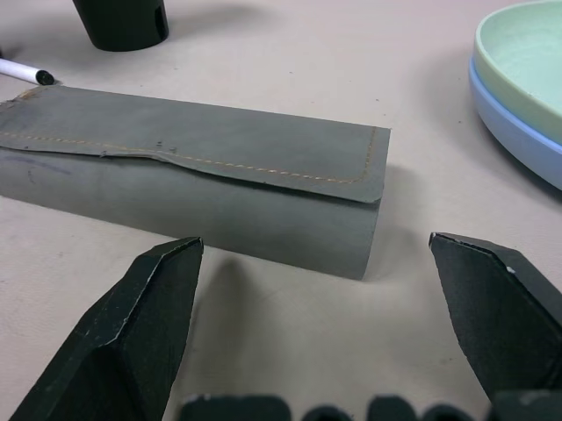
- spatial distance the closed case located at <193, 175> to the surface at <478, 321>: 8.7 cm.
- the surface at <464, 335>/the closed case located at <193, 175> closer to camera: The surface at <464, 335>.
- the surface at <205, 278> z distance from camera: 11.1 cm.
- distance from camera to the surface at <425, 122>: 17.4 cm.
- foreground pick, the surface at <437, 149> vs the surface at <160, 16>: The surface at <437, 149>.
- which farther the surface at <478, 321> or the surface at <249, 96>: The surface at <249, 96>.
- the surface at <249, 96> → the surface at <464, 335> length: 15.6 cm.
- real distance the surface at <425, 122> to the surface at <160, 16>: 19.7 cm.
